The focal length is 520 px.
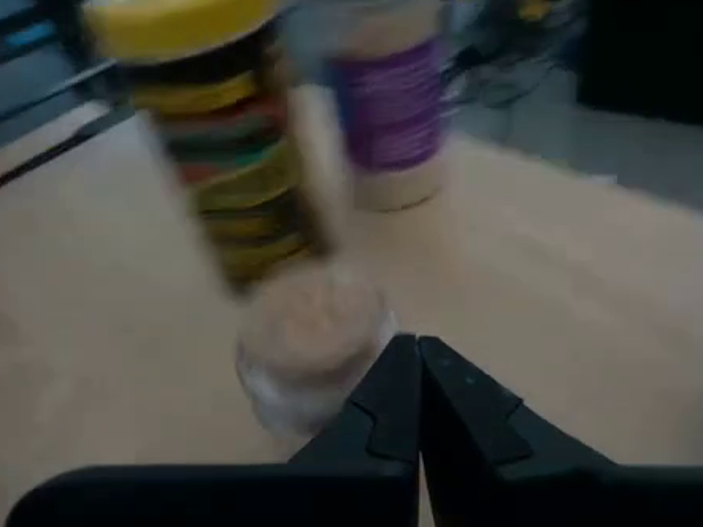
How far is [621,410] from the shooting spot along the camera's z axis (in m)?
0.145

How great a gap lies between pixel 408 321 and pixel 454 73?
7.467 feet

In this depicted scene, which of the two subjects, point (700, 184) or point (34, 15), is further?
point (34, 15)

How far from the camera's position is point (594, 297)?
174 mm

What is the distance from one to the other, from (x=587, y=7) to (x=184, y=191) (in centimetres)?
191.6

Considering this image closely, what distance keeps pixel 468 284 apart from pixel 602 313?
4.6 cm

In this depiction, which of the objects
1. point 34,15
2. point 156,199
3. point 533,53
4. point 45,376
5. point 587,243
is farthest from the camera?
point 34,15

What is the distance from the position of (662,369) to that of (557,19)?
8.485 feet

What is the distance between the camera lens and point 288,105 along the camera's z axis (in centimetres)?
15.5

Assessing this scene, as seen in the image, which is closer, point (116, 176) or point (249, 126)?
point (249, 126)

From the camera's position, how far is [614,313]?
168mm

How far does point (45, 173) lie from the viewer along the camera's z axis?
59.5 cm

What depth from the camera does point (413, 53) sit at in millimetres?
178

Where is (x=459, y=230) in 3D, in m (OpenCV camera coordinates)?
(0.044, -0.013, 0.208)

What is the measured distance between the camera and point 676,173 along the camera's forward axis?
5.147 feet

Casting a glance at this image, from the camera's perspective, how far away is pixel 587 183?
8.52 inches

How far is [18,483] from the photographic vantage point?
325 millimetres

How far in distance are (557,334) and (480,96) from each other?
208.9 centimetres

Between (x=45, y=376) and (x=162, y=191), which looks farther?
(x=162, y=191)

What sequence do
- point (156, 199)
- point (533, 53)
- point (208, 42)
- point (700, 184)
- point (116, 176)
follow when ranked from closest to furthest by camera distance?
point (208, 42), point (156, 199), point (116, 176), point (700, 184), point (533, 53)

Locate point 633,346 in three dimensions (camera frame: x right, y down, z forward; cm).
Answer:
(8.9, 2.6, 15.8)

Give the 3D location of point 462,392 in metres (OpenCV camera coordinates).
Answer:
(0.017, 0.019, 0.077)

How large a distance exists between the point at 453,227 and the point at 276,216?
0.251 ft
